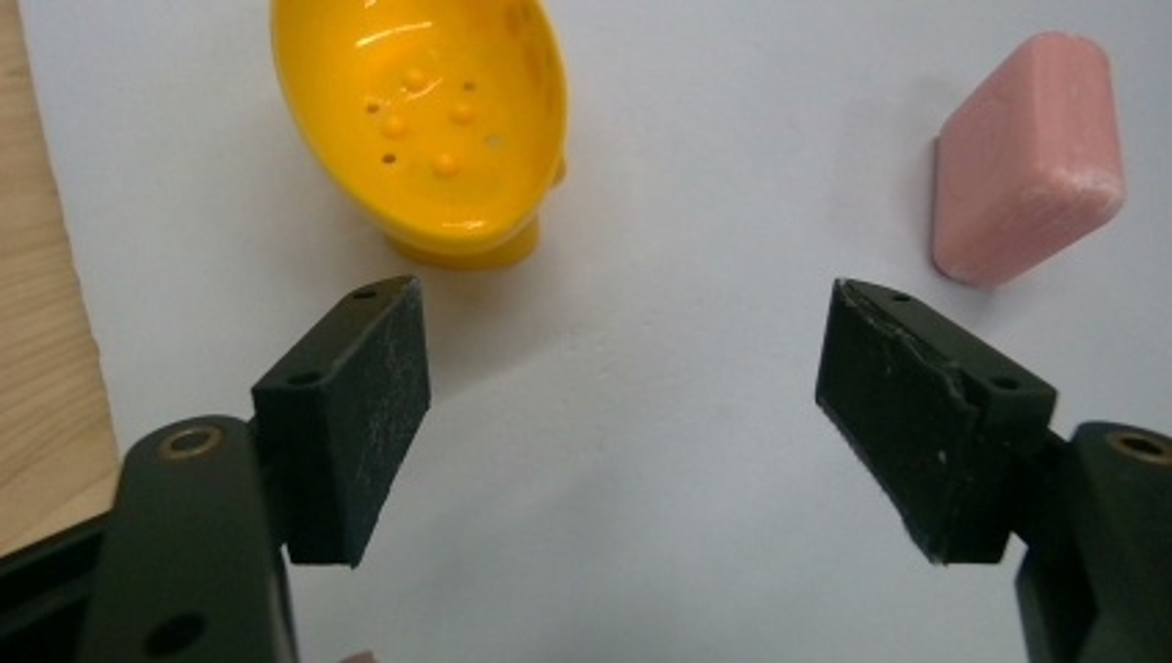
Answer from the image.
Camera-to-bar range? Answer in centimeters. Tell me briefly. The depth is 18.3 centimetres.
Determine the physical width of the bar. Answer in centimeters. Tell me briefly. Best guess: 6.3 centimetres.
